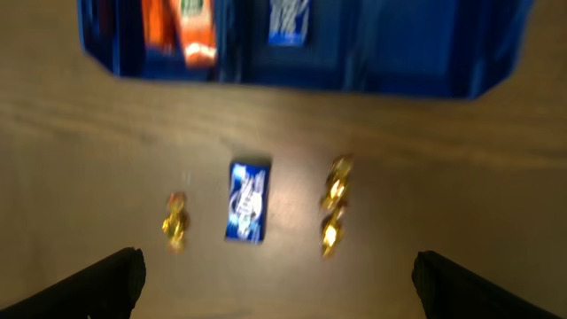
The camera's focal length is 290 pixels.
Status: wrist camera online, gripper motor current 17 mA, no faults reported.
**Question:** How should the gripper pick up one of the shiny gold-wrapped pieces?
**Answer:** Close the jaws gently around its middle so the wrapper doesn't tear or slip.

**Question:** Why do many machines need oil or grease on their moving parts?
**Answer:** Lubrication reduces friction and wear so the parts move smoothly and last longer.

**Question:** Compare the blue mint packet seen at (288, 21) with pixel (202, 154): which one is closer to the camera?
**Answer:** the blue mint packet seen at (288, 21)

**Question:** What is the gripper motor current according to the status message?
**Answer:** The gripper motor current is 17 mA.

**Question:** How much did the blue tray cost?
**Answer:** Can't tell from the photo.

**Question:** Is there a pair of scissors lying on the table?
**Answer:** No, there isn't.

